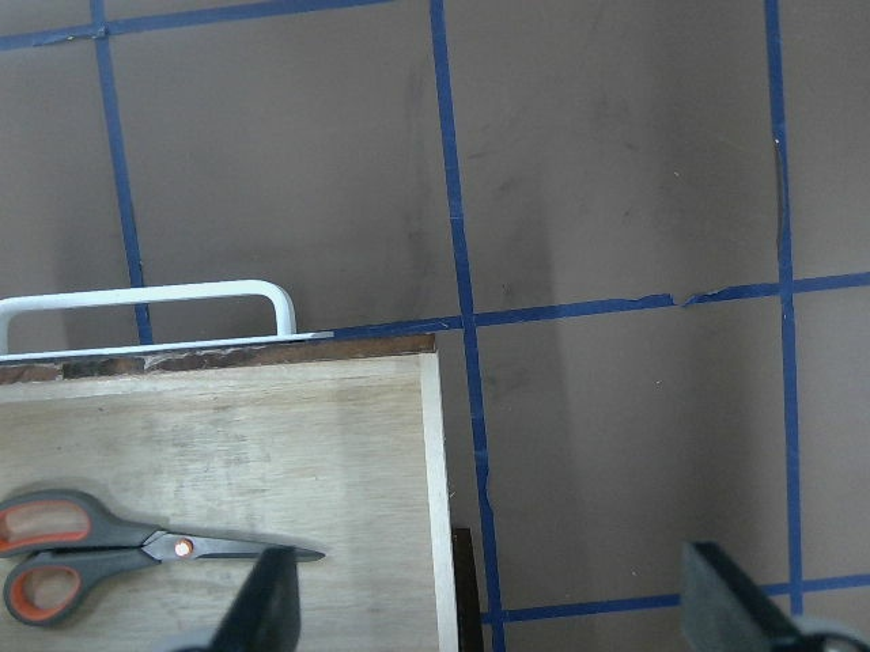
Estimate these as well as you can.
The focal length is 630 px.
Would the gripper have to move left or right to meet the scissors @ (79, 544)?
Left
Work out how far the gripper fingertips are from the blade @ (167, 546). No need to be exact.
0.27 m
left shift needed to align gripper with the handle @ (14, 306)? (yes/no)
Yes
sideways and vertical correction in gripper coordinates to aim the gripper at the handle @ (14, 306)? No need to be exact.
0.24 m left, 0.05 m up
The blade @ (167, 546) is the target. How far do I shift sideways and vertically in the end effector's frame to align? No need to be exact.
0.17 m left, 0.09 m down
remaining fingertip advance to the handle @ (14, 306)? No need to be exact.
0.18 m
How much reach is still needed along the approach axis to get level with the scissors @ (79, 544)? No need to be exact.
0.19 m
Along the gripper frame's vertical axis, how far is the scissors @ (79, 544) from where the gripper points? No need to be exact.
0.08 m down
